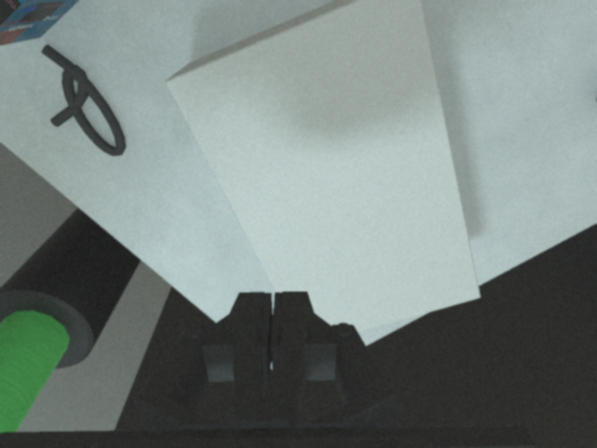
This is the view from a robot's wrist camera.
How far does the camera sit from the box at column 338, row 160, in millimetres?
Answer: 222 millimetres
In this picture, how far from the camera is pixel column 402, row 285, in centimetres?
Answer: 26.7 centimetres
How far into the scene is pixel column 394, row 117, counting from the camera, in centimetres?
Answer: 21.1 centimetres
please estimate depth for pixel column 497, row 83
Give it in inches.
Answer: 10.3 inches
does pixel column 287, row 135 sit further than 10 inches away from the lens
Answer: no
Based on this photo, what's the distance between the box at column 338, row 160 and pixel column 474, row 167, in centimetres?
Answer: 12.5 centimetres
